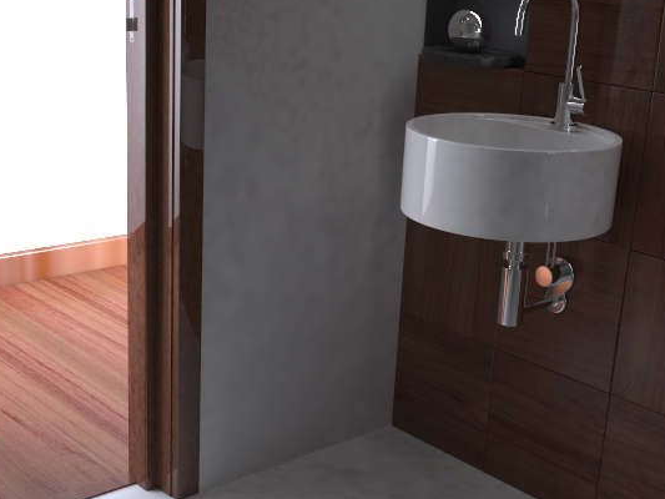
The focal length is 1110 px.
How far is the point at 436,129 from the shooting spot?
90.2 inches

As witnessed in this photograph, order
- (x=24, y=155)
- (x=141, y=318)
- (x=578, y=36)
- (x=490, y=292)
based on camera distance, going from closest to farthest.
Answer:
(x=578, y=36)
(x=141, y=318)
(x=490, y=292)
(x=24, y=155)

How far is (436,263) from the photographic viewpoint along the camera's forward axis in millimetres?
2656

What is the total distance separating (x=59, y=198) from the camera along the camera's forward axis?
12.6 ft

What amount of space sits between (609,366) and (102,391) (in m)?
1.37

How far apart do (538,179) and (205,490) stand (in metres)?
1.07

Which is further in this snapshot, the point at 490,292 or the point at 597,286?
the point at 490,292

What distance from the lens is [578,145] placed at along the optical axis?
2200mm

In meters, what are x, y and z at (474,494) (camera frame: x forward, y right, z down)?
(2.53, 0.33, 0.56)

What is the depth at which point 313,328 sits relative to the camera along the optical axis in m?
2.59

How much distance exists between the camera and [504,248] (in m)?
2.26

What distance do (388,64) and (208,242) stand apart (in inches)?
23.8

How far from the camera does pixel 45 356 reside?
3.19m

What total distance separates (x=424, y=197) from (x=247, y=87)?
0.47 metres

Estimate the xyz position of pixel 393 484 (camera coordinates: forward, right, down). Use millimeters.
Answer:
(2557, 142, 547)

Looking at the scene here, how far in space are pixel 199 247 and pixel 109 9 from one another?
1.78 metres

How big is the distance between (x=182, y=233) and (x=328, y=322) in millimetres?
503

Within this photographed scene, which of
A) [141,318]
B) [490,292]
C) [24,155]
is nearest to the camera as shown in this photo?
[141,318]

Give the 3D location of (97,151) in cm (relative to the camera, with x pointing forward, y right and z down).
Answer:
(391, -83, -34)

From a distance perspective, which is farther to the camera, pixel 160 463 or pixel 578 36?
pixel 160 463

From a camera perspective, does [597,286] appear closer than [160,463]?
Yes

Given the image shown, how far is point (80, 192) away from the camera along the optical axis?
3.90 meters

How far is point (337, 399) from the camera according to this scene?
270 cm
